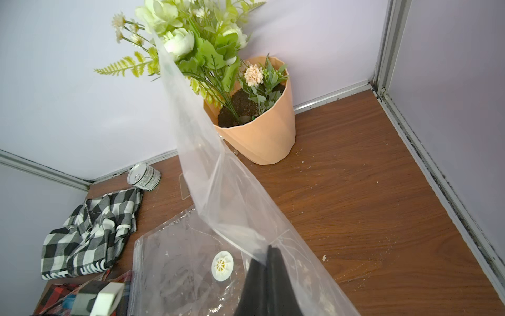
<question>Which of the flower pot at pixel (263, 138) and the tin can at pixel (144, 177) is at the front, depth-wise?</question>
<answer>The flower pot is nearer the lens.</answer>
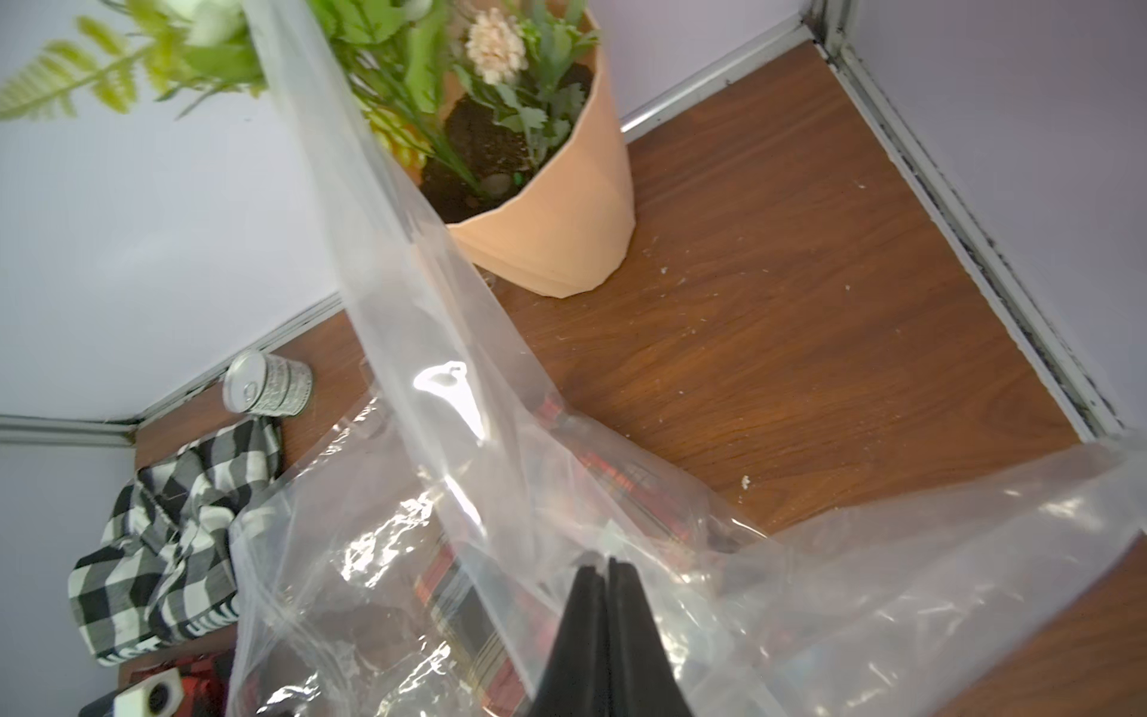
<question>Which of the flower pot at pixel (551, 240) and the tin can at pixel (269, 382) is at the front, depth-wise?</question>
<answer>The flower pot is nearer the lens.</answer>
